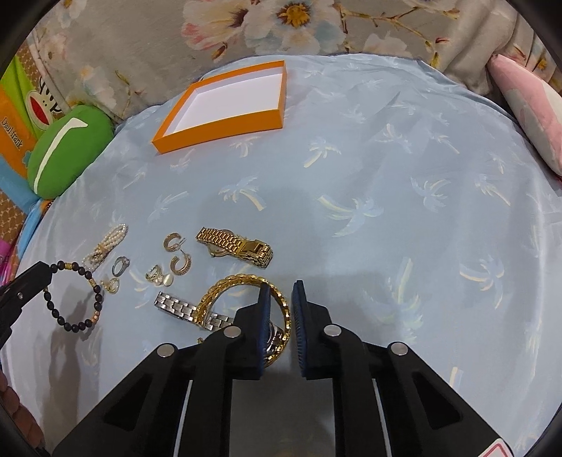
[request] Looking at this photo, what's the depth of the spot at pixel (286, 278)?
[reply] The camera is 13 cm from the spot at pixel (286, 278).
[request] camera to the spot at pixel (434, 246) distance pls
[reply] Estimated at 13 cm.
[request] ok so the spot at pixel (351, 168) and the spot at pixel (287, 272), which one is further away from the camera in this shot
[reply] It's the spot at pixel (351, 168).
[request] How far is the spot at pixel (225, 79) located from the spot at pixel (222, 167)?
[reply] Close to 29 cm.
